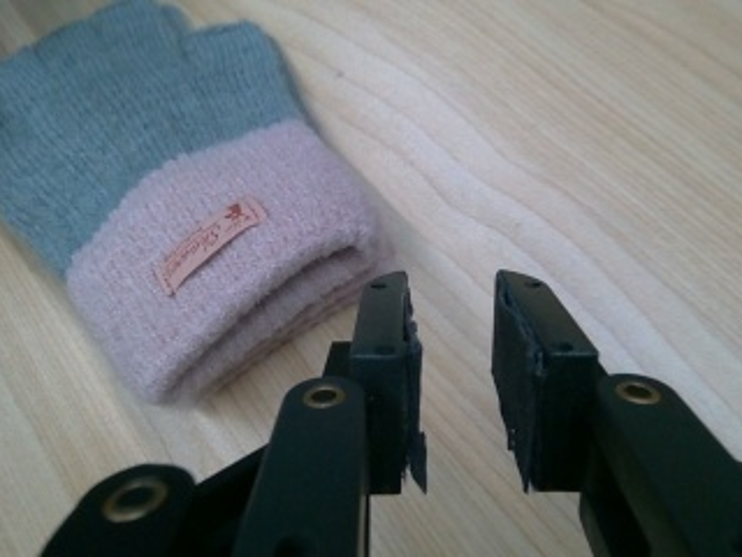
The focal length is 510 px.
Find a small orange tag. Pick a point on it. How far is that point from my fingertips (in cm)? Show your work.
Where the fingertips would meet: at (449, 307), depth ≈ 11.2 cm
Small orange tag: at (242, 214), depth ≈ 14.2 cm
Ahead = object depth - fingertip depth = 14.2 - 11.2 = 3.0 cm
Right of the fingertips ≈ -5.6 cm
Down from the fingertips ≈ -2.4 cm
Total distance = sqrt(ahead^2 + right^2 + down^2) = sqrt(3.0^2 + (-5.6)^2 + (-2.4)^2) = 6.8 cm
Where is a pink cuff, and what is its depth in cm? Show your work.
Pixel: (288, 272)
Opposite edges: (95, 338), (352, 172)
Size in the image = sqrt((352 - 95)^2 + (338 - 172)^2) = 306 px
Real size ≈ 8.6 cm
Distance from the camera = focal length * real size / size in the image = 510 * 8.6 / 306 = 14.3 cm
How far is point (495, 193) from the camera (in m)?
0.174
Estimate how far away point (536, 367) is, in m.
0.075
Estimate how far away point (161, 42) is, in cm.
18.6
